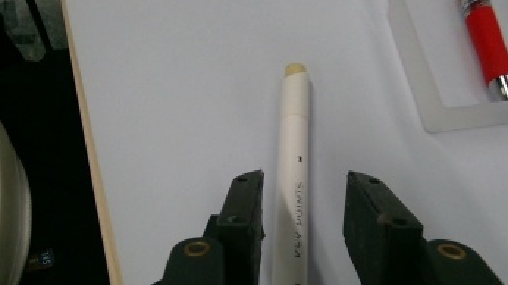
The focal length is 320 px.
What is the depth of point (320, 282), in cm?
12.1
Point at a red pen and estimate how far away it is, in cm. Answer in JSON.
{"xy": [482, 21], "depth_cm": 14.6}
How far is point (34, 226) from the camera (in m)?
0.236
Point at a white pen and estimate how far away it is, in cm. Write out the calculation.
Pixel: (289, 278)
Endpoints: (276, 206), (307, 206)
Span in pixels = 307 − 276 = 31 px
Physical span ≈ 1.2 cm
Distance from the camera = focal length × physical span ÷ span in pixels = 320 × 1.2 ÷ 31 = 12.4 cm
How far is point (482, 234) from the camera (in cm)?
12.3
